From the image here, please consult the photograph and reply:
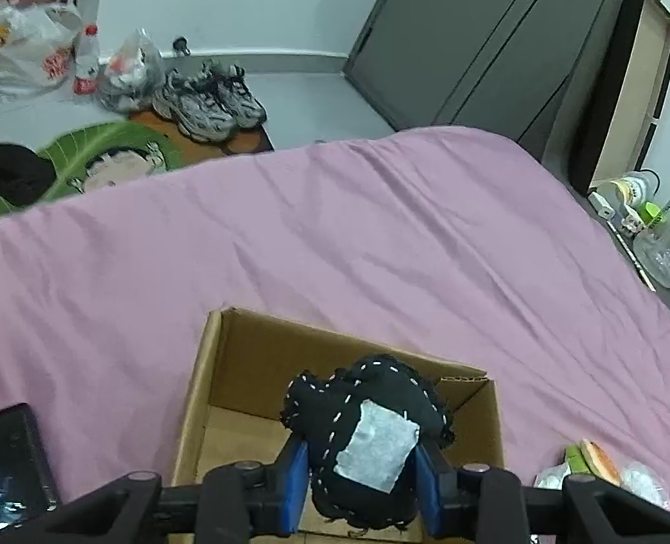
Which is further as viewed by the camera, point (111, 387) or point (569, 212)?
point (569, 212)

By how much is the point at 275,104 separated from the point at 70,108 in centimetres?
59.0

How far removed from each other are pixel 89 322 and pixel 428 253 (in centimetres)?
29.4

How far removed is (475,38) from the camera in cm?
123.2

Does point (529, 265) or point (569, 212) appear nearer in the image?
point (529, 265)

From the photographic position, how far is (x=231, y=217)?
0.381 meters

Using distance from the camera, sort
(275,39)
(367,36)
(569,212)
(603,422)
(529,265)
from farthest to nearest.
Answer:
1. (367,36)
2. (275,39)
3. (569,212)
4. (529,265)
5. (603,422)

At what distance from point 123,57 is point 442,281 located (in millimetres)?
1033

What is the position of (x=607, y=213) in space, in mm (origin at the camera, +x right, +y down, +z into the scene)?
(475, -115, 754)

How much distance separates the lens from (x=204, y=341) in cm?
21.0

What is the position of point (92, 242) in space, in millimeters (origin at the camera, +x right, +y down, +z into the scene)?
(-176, -26, 320)

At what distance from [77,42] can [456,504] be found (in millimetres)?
1307

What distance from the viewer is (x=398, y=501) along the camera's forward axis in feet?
0.406

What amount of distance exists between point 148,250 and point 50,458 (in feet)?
0.532

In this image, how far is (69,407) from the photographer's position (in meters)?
0.250

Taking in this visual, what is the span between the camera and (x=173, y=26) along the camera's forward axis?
3.794 ft

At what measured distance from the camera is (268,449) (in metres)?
0.273

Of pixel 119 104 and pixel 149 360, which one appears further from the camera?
pixel 119 104

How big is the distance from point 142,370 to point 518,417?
27.7cm

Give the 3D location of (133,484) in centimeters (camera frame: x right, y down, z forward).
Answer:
(-4.1, 4.1, 8.5)

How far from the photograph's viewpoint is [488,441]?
227 millimetres

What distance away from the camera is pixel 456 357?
0.361 m

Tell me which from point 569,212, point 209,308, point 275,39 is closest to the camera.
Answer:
point 209,308
